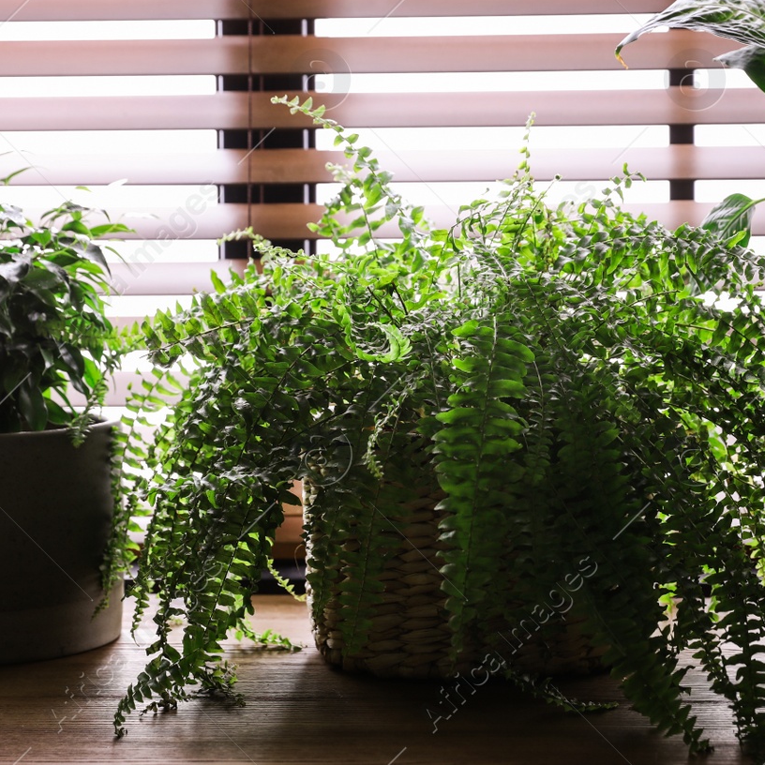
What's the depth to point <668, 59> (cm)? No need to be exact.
113 centimetres
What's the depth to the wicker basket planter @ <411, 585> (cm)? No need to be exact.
85 centimetres
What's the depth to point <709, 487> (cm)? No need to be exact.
81 centimetres
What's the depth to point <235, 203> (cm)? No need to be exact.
115 centimetres
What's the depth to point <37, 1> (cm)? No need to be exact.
114 centimetres
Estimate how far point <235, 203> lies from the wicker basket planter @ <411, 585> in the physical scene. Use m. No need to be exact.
0.43 metres
